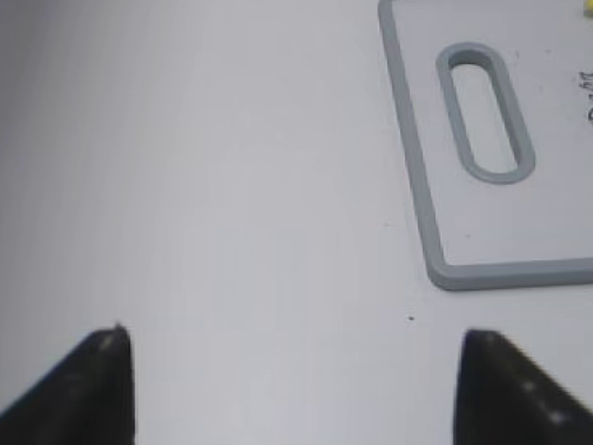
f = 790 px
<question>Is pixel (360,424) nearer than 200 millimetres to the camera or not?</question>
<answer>no</answer>
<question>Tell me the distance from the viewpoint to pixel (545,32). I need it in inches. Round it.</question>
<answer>19 inches</answer>
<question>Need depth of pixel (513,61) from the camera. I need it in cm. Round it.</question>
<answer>48 centimetres</answer>
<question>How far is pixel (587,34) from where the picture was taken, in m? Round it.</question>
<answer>0.49 metres</answer>
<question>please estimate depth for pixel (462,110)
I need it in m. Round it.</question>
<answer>0.46 metres</answer>
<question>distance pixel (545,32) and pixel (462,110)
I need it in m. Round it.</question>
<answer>0.09 metres</answer>
